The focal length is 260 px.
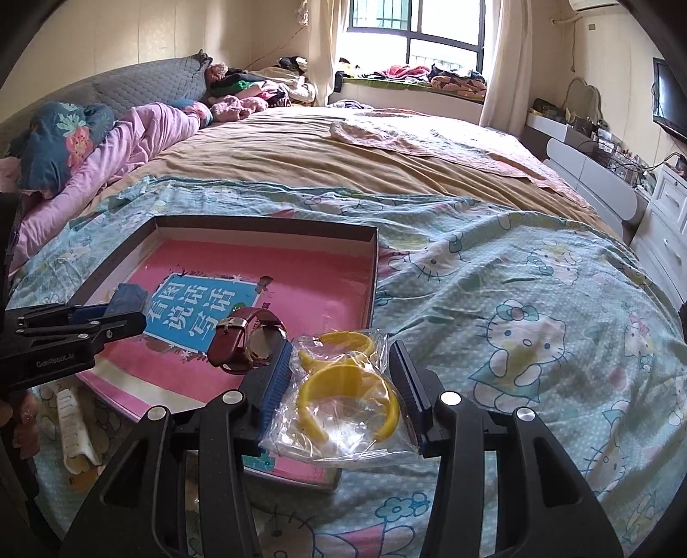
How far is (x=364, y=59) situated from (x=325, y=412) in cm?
336.4

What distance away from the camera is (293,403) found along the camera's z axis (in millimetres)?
85

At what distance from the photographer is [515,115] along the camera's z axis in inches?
68.35

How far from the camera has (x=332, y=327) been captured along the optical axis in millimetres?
211

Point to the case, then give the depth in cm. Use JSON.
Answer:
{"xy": [127, 298], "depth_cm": 15.8}

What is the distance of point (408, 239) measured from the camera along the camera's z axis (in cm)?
29.7

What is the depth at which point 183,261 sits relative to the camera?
27.4 cm

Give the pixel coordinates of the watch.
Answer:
(245, 339)

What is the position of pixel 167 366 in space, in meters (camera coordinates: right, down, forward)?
(-0.141, 0.069, 0.173)

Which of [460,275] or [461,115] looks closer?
[460,275]

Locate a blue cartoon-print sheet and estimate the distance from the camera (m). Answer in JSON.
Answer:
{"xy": [515, 301], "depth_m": 0.219}

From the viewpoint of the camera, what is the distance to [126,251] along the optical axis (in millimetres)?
252

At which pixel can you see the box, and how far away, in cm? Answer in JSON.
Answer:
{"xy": [266, 223], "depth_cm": 27.7}

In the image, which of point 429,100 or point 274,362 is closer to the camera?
point 274,362

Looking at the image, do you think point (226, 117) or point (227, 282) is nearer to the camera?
point (227, 282)

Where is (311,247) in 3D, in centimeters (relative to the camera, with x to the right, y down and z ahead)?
(-3.2, -3.7, 27.9)

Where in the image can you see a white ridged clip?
(73, 416)

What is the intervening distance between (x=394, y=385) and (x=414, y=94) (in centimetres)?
283.2

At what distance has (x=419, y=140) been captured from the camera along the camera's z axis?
718mm

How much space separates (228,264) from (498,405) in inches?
11.25

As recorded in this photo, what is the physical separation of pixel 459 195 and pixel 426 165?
0.526 feet

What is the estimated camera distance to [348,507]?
0.368 feet
